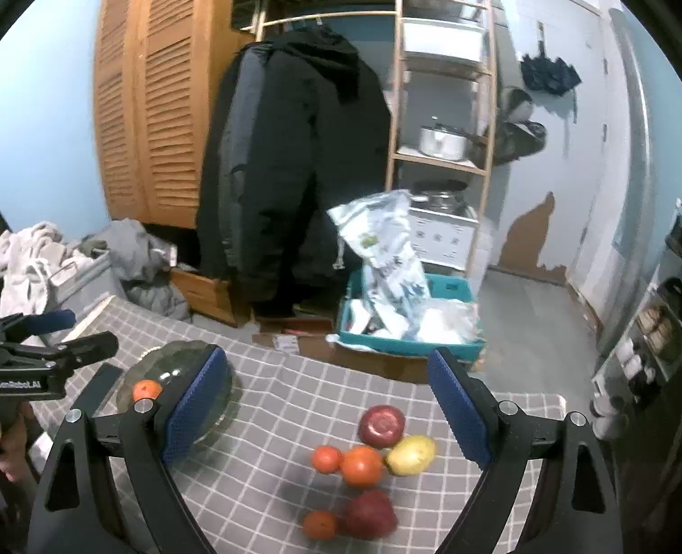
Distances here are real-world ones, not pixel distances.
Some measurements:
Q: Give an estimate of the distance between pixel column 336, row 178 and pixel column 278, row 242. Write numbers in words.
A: Twenty-two centimetres
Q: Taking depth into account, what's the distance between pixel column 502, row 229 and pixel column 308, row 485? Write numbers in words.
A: One hundred sixty-four centimetres
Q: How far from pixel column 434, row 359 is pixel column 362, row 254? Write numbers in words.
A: Fifty-two centimetres
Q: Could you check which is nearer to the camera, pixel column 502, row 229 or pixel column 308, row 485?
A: Pixel column 308, row 485
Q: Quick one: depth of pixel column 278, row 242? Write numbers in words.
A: Sixty-nine centimetres
